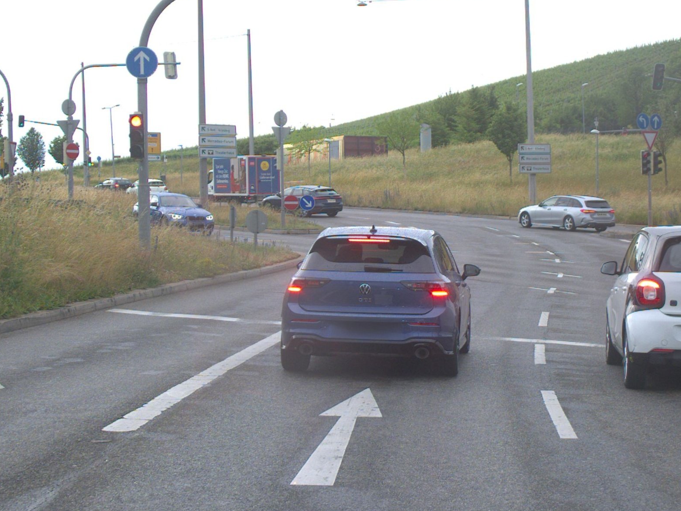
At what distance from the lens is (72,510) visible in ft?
25.8

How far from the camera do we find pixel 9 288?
64.2ft

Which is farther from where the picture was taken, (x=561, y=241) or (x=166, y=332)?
(x=561, y=241)

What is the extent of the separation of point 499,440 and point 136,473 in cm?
293

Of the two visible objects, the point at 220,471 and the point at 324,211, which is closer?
the point at 220,471

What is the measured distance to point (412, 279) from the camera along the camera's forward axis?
14157mm

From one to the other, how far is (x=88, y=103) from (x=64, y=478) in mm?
45900

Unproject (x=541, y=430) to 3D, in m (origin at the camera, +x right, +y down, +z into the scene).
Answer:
(1.48, 1.28, 10.99)

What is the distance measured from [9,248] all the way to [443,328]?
8114 millimetres

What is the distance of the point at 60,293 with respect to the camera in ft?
70.0

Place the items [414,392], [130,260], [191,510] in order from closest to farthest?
[191,510]
[414,392]
[130,260]

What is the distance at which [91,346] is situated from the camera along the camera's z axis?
1694cm

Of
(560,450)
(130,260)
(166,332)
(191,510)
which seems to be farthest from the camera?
(130,260)

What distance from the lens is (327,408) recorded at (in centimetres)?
1218

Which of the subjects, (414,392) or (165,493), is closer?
(165,493)

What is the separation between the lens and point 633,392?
1369 centimetres

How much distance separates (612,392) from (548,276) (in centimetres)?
2011

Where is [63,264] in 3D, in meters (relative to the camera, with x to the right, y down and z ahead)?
(-3.98, 0.12, 21.29)

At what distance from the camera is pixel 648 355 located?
13427 mm

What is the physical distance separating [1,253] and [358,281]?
7377 millimetres

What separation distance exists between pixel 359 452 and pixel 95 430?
2006mm

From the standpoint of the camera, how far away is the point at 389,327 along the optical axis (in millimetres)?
13993

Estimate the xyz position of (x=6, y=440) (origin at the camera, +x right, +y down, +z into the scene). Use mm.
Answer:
(-2309, 1274, 10264)
